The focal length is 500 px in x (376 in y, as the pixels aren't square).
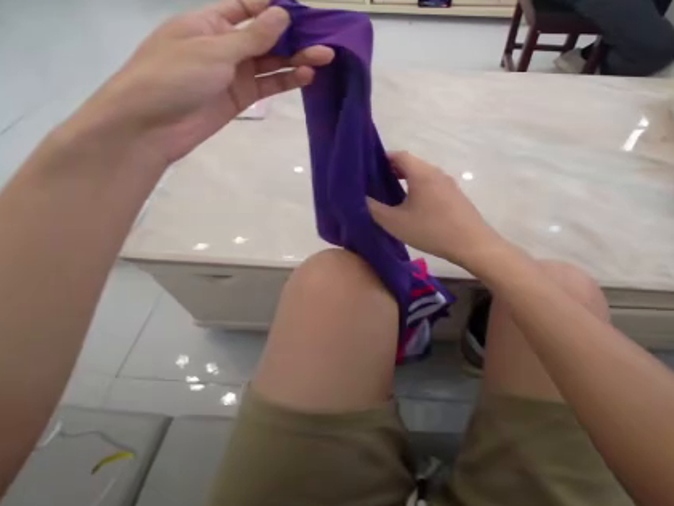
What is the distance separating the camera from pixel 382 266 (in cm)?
50.1

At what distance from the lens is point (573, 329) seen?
31.8 cm

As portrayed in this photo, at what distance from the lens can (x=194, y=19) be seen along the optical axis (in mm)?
262

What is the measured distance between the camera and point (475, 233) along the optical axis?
380 millimetres

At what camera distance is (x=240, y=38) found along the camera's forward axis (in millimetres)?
250

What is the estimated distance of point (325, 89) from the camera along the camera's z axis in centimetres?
35.3

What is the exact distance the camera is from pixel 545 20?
1265mm

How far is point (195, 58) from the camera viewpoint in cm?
24.0

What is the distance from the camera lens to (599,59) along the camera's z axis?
55.72 inches
